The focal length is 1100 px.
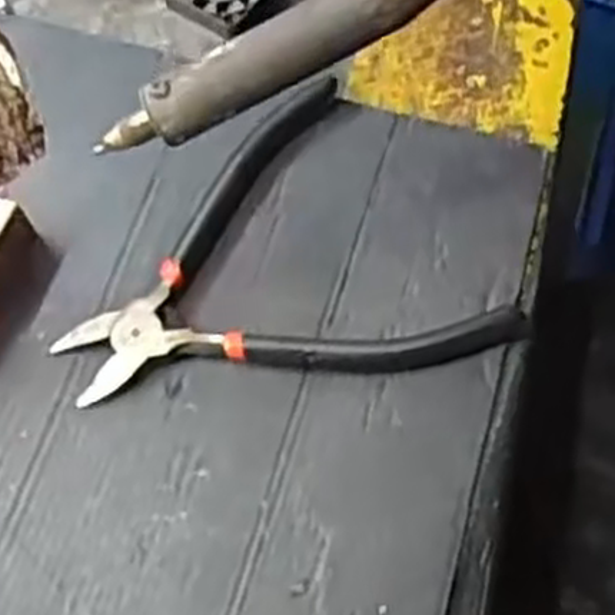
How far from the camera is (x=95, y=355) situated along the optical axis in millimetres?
405

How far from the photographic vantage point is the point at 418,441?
385 mm

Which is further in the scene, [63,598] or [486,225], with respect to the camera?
[486,225]

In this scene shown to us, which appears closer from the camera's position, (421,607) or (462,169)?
(421,607)

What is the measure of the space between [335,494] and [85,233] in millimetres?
137

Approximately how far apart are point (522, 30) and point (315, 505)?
22.2cm

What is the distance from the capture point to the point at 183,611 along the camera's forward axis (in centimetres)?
36.5

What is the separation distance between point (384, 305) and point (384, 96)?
0.311ft

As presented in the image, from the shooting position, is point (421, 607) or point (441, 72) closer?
point (421, 607)

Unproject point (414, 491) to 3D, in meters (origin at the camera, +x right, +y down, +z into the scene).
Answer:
(0.037, 0.063, 0.376)

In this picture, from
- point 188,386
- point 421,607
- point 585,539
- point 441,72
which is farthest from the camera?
point 585,539

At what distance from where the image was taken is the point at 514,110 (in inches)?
17.54

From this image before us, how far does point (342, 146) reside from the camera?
1.439 ft

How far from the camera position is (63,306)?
16.46 inches

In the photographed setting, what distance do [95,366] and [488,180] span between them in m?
0.16

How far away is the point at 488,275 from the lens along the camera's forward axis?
40.8 centimetres

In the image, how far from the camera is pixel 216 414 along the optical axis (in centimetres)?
39.7

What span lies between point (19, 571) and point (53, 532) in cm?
1.5

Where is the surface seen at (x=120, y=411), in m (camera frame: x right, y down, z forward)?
(-0.064, 0.036, 0.401)

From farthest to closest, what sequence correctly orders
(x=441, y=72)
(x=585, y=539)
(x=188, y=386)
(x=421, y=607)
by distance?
(x=585, y=539)
(x=441, y=72)
(x=188, y=386)
(x=421, y=607)

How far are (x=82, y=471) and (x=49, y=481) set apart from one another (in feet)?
0.04

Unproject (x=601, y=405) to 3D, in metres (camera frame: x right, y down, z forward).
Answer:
(0.142, 0.048, 0.519)

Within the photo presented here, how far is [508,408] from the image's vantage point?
38.7 cm
